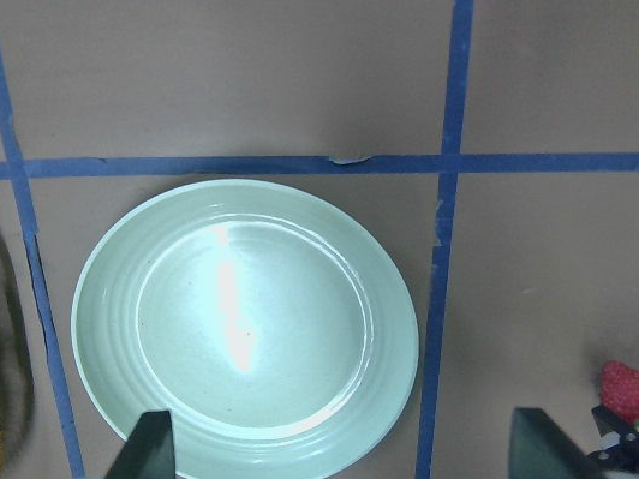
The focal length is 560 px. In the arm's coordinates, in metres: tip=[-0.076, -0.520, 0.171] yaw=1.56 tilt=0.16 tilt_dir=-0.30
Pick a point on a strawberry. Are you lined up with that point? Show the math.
Strawberry: pixel (628, 390)
Where the gripper would land: (340, 254)
Error right in the picture ≈ 0.156 m
Error up in the picture ≈ -0.071 m
Picture right, in the arm's axes = (cos(yaw), sin(yaw)) = (cos(1.56), sin(1.56)) = (0.011, 1.000)
Picture up, in the arm's axes = (-sin(yaw), cos(yaw)) = (-1.000, 0.011)
Move = error right * picture right + error up * picture up = 0.156 * (0.011, 1.000) + (-0.071) * (-1.000, 0.011) = (0.073, 0.155) m
Target = tip + move = (-0.076, -0.520) + (0.073, 0.155) = (-0.003, -0.365) m
Length of the move = sqrt(0.073^2 + 0.155^2) = 0.171 m
Lined up (within 0.02 m)? 0.171 >= 0.02, so no
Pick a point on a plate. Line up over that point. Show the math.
Plate: pixel (238, 306)
Where the gripper would land: (340, 254)
Error right in the picture ≈ -0.060 m
Error up in the picture ≈ -0.034 m
Picture right, in the arm's axes = (cos(yaw), sin(yaw)) = (cos(1.56), sin(1.56)) = (0.011, 1.000)
Picture up, in the arm's axes = (-sin(yaw), cos(yaw)) = (-1.000, 0.011)
Move = error right * picture right + error up * picture up = -0.060 * (0.011, 1.000) + (-0.034) * (-1.000, 0.011) = (0.033, -0.060) m
Target = tip + move = (-0.076, -0.520) + (0.033, -0.060) = (-0.043, -0.580) m
Length of the move = sqrt(0.033^2 + (-0.060)^2) = 0.068 m
Lined up before the move (within 0.02 m)? 0.068 >= 0.02, so no
